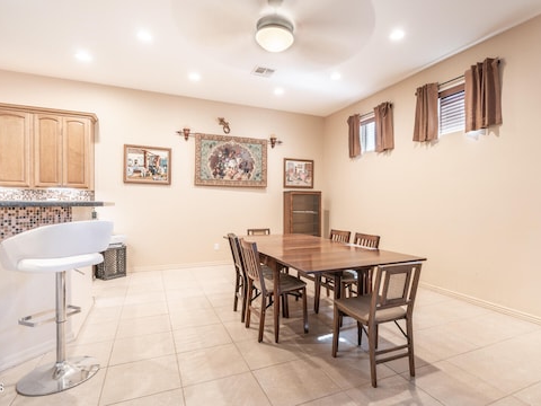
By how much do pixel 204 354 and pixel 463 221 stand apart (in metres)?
3.23

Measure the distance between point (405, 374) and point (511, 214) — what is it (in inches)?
85.0

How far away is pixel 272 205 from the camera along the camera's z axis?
20.2 feet

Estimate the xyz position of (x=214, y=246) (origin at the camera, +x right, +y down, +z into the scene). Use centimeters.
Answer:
(-102, 81, 576)

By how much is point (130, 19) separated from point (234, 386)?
11.6ft

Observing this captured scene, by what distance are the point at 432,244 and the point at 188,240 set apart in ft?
13.2

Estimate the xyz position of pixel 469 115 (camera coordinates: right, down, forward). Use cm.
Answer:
(232, -102, 333)

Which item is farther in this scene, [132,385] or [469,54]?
[469,54]

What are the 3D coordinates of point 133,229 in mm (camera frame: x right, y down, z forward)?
(-2272, 444, 5280)

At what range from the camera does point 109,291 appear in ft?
13.6

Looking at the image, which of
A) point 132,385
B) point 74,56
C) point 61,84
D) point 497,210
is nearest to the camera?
point 132,385

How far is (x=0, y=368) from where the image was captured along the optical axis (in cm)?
223

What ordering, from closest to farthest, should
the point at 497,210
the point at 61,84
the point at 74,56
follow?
the point at 497,210 → the point at 74,56 → the point at 61,84

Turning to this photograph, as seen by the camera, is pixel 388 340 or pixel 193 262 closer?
pixel 388 340

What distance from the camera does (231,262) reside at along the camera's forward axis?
19.1ft

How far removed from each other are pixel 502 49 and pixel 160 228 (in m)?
5.43

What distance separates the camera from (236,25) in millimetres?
2934

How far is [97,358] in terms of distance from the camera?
2403mm

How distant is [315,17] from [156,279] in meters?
4.13

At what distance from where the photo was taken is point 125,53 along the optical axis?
13.1ft

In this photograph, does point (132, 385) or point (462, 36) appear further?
point (462, 36)

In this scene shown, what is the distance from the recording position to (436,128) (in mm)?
3833

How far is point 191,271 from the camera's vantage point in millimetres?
5322
